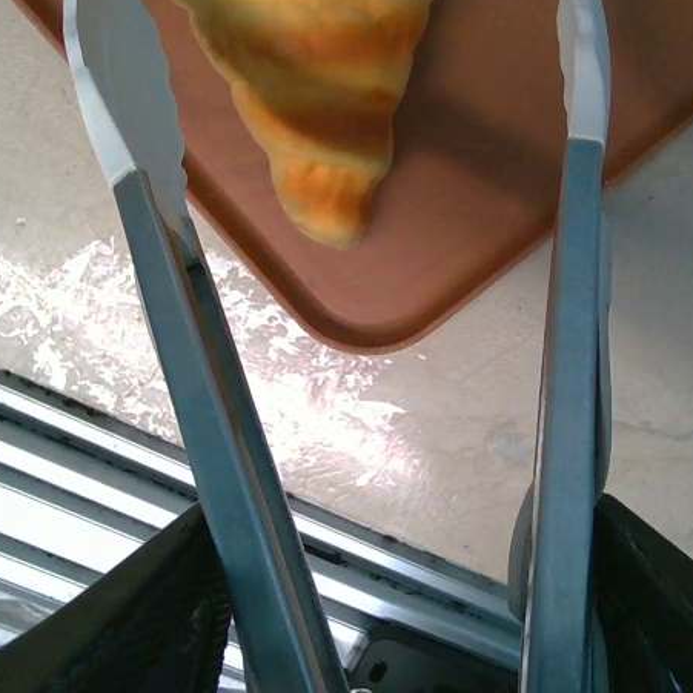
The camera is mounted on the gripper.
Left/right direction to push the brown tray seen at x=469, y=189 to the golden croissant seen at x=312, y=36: left.
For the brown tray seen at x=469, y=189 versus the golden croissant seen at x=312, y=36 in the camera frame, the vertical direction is down.
